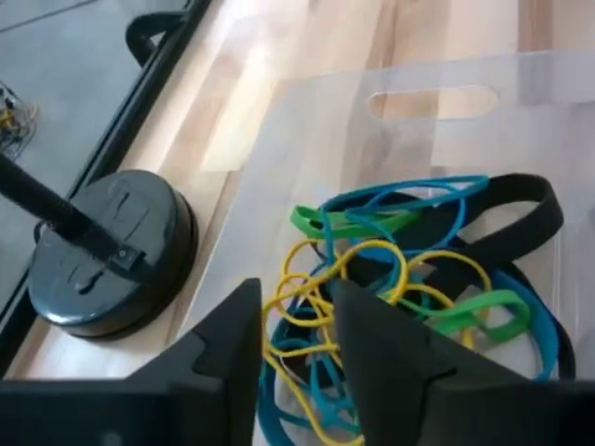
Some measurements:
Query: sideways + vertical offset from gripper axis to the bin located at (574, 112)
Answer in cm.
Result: 16.3 centimeters right and 4.0 centimeters up.
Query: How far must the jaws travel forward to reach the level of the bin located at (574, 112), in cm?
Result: 13.4 centimeters.
